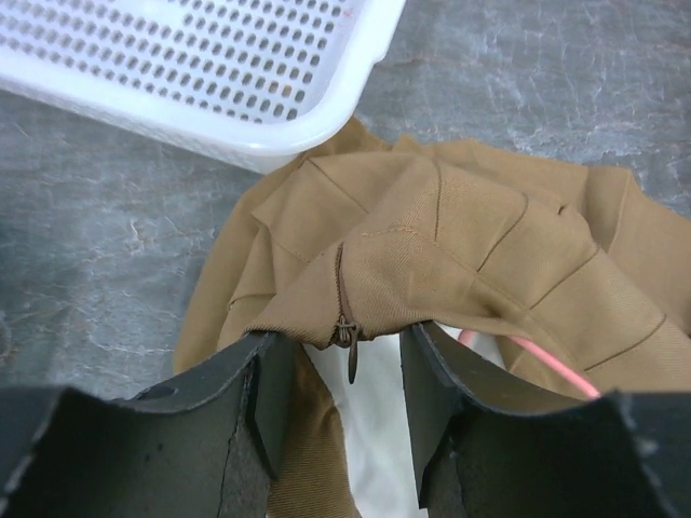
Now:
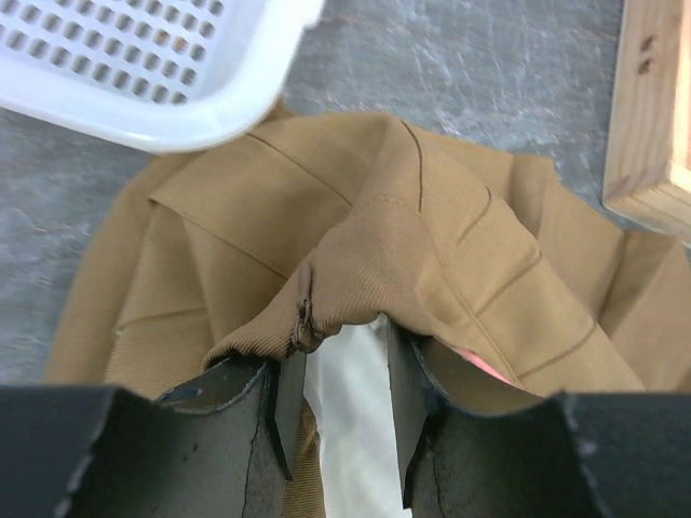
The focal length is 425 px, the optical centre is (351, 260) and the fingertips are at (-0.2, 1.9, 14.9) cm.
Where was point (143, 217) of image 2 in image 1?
[252, 224]
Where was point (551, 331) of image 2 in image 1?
[614, 324]
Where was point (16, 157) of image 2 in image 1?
[169, 180]
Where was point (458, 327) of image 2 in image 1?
[510, 319]
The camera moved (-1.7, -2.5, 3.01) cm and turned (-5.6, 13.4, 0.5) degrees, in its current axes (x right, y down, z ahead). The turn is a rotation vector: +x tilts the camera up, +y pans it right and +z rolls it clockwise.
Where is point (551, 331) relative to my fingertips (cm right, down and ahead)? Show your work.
In image 1: (614, 324)
Lens distortion: small
Corrected for the turn = (614, 324) rotated by (5.6, -13.4, -0.5) degrees = (491, 276)
Shift in x = 491 − 551 = -60 px
Pixels from centre = 491 − 351 = 140 px
Depth = (focal length × move right − pixels from centre × move ahead) / shift = (425 × (-1.7) − 140 × 3.01) / (-60) = (-722.5 − 421.4) / (-60) = -1143.9 / (-60) = 19.1 cm
Right of the camera = (x − centre x) × depth / focal length = (551 − 351) × 19.1 / 425 = 9.0 cm
Down from the camera = (y − centre y) × depth / focal length = (331 − 260) × 19.1 / 425 = 3.2 cm
From the fingertips = (right, down, depth) − fingertips = (9.0, 3.2, 19.1) − (-0.2, 1.9, 14.9) = (9.2, 1.3, 4.2) cm
If I closed now, would that point be between the fingertips? no
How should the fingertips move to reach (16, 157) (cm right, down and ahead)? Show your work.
In image 1: (169, 180)
Lens distortion: small
Corrected for the turn = (169, 180) rotated by (5.6, -13.4, -0.5) degrees = (27, 123)
Shift in y = 123 − 157 = -34 px
Pixels from centre = 123 − 260 = -137 px
Depth = (focal length × move down − pixels from centre × move ahead) / shift = (425 × (-2.5) − (-137) × 3.01) / (-34) = (-1062.5 − (-412.37)) / (-34) = -650.13 / (-34) = 19.1 cm
Right of the camera ≈ -15.3 cm
Down from the camera ≈ -4.7 cm
From the fingertips = (right, down, depth) − fingertips = (-15.3, -4.7, 19.1) − (-0.2, 1.9, 14.9) = (-15.1, -6.6, 4.2) cm
If I closed now, would that point be between the fingertips? no
